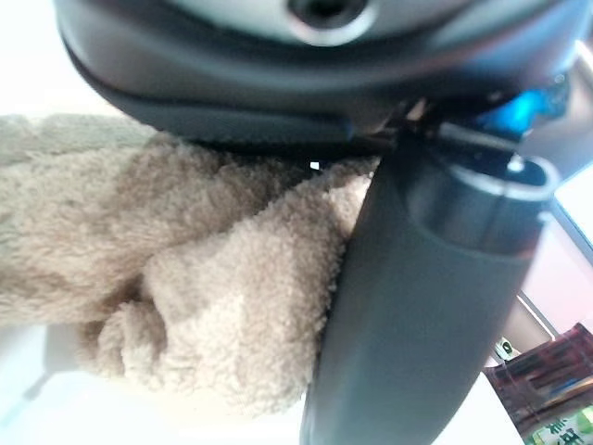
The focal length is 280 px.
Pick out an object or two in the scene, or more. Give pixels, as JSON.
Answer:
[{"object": "cloth", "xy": [184, 306]}]

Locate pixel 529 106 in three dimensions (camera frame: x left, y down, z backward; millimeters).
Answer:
(-41, -24, -53)

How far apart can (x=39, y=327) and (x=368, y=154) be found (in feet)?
0.429

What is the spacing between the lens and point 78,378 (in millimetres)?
102

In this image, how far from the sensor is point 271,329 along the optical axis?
7.4 cm

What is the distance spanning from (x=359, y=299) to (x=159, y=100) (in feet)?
0.195

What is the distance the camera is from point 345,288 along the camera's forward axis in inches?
2.74

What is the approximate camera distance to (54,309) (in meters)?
0.076

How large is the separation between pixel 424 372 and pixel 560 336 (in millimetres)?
302

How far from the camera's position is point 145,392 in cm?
7.5

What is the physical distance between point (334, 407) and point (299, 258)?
0.129 ft

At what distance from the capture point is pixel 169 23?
1.63 inches

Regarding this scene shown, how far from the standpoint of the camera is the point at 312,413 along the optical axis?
79 millimetres

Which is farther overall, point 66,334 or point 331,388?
point 66,334

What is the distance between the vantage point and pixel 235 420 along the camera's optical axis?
0.251ft

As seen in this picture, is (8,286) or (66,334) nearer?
(8,286)

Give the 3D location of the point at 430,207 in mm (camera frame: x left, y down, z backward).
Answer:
(-22, -5, -52)

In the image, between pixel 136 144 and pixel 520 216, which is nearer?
pixel 520 216
